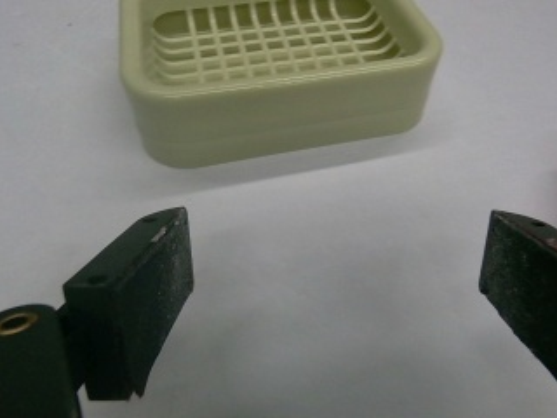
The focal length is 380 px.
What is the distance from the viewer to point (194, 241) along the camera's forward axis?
5.18 inches

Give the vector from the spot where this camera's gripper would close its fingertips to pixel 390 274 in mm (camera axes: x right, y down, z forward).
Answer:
(21, 15, 12)

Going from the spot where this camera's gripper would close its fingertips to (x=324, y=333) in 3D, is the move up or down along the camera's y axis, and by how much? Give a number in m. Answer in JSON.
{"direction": "down", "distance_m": 0.031}

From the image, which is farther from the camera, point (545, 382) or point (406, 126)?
point (406, 126)

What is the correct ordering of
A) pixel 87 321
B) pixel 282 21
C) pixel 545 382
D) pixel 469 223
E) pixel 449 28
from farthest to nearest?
pixel 449 28 → pixel 282 21 → pixel 469 223 → pixel 545 382 → pixel 87 321

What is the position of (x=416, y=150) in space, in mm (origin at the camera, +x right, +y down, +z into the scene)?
(58, -24, 154)

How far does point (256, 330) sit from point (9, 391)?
7.3cm

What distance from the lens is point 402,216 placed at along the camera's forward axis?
0.136 metres

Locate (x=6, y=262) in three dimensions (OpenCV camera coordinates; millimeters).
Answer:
(-89, 17, 127)

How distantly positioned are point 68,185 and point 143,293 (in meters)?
0.094

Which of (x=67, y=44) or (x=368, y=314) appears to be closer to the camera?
(x=368, y=314)

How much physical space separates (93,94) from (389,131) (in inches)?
5.16

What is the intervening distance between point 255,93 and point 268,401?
96 mm

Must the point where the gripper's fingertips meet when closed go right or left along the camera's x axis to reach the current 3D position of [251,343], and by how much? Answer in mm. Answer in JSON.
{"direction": "left", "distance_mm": 24}

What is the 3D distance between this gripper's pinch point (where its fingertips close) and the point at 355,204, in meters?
0.031

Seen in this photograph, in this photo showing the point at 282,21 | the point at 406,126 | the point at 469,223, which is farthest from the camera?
the point at 282,21

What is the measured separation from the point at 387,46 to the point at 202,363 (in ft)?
0.477

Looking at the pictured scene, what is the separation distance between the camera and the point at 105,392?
0.066 m

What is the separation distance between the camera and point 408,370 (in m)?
0.108

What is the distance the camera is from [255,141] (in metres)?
0.145

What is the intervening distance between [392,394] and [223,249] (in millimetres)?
68

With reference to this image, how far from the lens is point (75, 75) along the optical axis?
0.178 meters

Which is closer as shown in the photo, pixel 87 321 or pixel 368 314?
pixel 87 321

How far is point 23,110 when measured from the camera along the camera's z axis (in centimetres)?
16.6

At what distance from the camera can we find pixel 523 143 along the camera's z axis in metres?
0.156

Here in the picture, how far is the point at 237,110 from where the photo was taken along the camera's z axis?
0.433 ft

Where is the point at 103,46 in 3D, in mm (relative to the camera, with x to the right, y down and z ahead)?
(-87, -81, 191)
